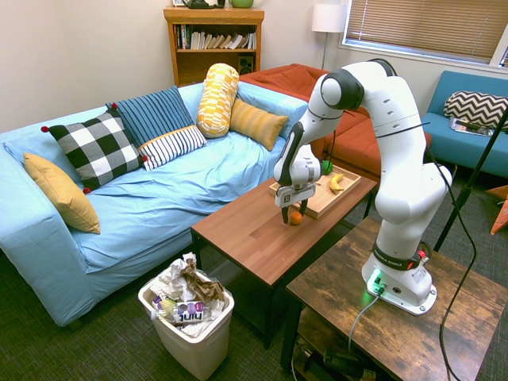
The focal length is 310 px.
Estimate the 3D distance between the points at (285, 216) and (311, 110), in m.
0.50
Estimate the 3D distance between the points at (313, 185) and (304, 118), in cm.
38.4
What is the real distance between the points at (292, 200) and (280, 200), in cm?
6.6
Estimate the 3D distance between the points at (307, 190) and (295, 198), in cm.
6.7
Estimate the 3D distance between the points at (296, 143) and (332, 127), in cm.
12.4
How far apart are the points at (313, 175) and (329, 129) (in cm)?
19.6
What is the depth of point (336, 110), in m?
0.94
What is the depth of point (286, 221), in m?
1.32
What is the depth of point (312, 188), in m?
1.33
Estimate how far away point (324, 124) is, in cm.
96.9
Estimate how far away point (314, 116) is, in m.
0.97
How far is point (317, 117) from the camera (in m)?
0.96
